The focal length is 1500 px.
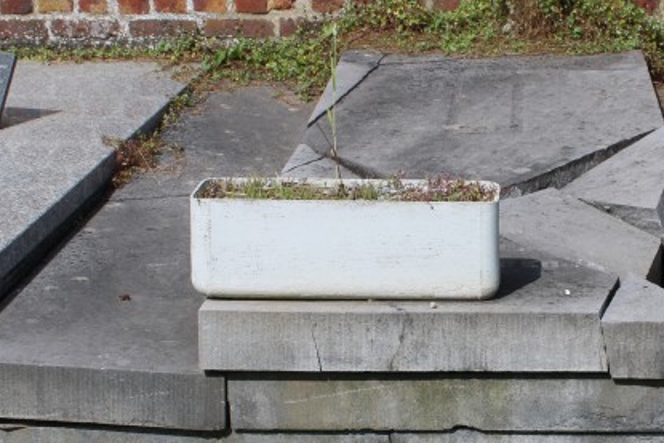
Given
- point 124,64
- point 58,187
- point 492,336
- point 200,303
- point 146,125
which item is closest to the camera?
point 492,336

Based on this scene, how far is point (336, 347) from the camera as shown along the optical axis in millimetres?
3263

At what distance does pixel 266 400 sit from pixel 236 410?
72 millimetres

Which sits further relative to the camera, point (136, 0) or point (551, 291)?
point (136, 0)

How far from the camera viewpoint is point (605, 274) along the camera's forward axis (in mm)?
3502

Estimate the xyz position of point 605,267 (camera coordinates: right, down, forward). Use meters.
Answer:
(0.66, 0.11, 3.58)

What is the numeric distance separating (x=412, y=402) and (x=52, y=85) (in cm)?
317

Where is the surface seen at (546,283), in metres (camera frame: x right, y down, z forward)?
(0.49, 0.14, 3.43)

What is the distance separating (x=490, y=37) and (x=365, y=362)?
11.1 feet

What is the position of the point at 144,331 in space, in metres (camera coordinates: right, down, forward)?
(-0.44, 0.26, 3.63)

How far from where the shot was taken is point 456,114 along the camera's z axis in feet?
17.7

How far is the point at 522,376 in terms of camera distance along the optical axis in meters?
3.28

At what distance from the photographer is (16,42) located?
6.77 meters

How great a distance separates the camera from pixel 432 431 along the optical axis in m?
3.34

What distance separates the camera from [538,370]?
10.7 ft

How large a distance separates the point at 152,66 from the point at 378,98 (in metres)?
1.25

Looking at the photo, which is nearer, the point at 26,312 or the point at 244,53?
the point at 26,312

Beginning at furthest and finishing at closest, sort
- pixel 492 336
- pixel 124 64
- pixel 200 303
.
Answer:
pixel 124 64 → pixel 200 303 → pixel 492 336

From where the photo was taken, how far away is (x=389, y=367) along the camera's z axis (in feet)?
10.7

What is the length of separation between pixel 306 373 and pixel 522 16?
340 cm

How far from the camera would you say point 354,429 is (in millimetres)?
3363

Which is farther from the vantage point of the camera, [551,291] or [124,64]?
[124,64]

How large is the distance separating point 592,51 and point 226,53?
1.55 m
